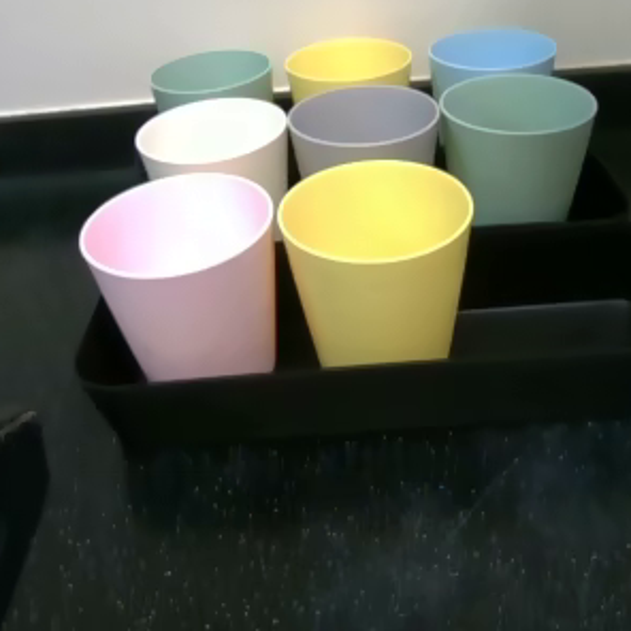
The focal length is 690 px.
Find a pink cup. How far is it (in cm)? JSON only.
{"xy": [173, 286], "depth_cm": 24.3}
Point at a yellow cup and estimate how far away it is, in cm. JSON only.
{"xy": [378, 214], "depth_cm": 29.6}
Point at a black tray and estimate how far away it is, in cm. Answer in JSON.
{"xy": [595, 322], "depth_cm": 32.8}
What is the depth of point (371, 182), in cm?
29.2
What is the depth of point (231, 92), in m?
0.41
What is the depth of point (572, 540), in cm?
24.0
